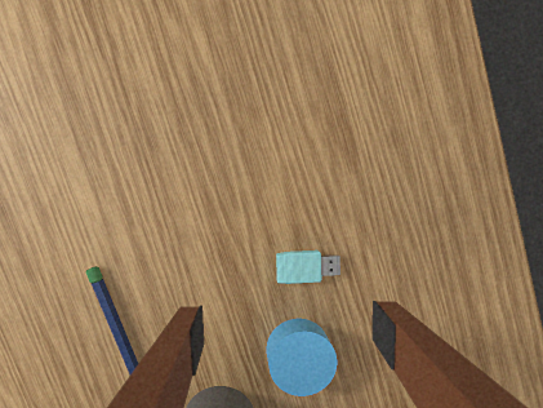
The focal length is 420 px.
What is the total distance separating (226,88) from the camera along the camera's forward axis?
0.249 m

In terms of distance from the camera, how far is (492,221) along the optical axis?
0.881 feet

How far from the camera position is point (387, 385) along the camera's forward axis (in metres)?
0.271

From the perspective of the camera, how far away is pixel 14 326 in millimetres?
248

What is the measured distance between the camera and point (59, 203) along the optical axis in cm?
24.5

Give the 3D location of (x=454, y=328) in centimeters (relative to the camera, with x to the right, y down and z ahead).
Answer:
(11.9, 8.2, 27.2)

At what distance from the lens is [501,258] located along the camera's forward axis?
271mm

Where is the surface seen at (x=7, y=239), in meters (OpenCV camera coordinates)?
(-0.157, 0.021, 0.244)

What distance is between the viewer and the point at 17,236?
0.803 feet

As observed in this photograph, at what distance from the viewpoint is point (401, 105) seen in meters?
0.258

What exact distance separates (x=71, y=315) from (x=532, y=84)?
1.331 meters
